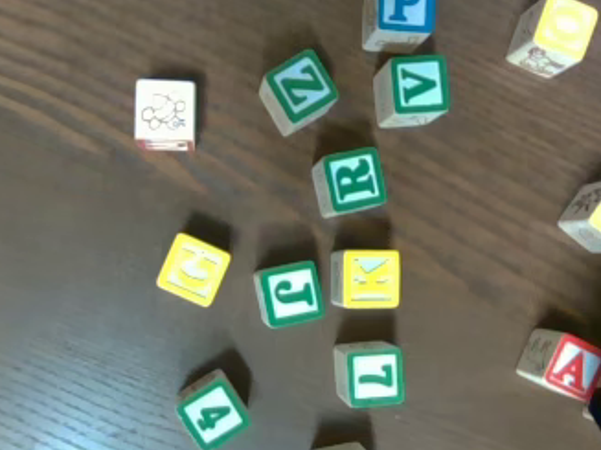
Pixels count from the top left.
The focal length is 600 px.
Input: Would the red-edged block at 578,359 get closer to the centre if the camera's view shifted right?
Output: yes
Input: Which side of the green block at 289,289, right or left in the camera view, faces away from the yellow block at 566,28?
Output: left
Input: If you're looking at the yellow block at 566,28 in the image and want to look at the green block at 289,289 next, which way do you shift your gaze, right or left?
Output: left
